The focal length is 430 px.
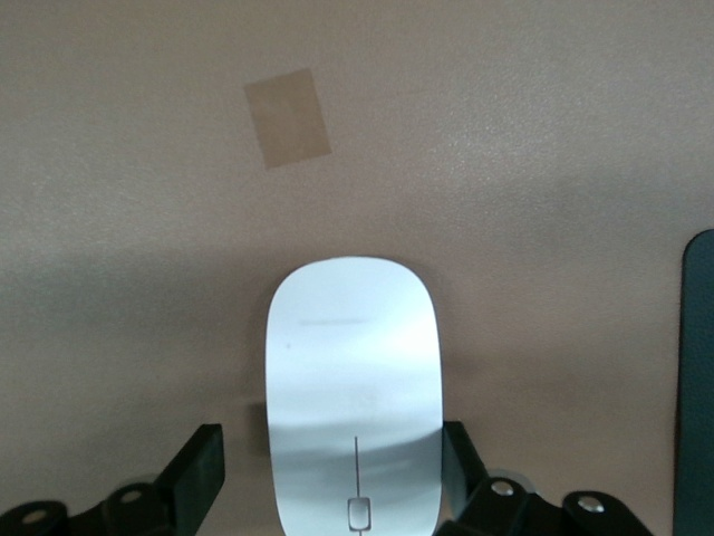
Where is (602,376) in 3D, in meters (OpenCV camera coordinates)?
(0.092, 0.039, 0.162)

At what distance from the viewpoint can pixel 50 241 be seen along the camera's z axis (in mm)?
151

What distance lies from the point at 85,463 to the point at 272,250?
0.107 metres

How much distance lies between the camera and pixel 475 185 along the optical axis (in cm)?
15.3

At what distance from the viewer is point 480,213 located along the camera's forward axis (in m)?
0.154

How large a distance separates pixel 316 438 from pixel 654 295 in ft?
0.436

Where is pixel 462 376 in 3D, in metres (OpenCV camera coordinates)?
(0.038, 0.039, 0.161)

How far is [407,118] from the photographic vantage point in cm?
15.0

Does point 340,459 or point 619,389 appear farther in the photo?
point 619,389

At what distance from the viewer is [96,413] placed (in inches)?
6.23

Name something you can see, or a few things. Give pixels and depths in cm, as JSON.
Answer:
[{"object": "mouse", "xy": [354, 369], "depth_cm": 13.7}]

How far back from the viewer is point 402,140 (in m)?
0.151

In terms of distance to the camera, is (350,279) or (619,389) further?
(619,389)

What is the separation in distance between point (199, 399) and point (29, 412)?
0.204 feet

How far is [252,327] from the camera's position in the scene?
0.157m

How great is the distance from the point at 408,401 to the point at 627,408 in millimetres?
91

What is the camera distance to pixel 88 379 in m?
0.157

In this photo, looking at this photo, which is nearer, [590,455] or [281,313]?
[281,313]
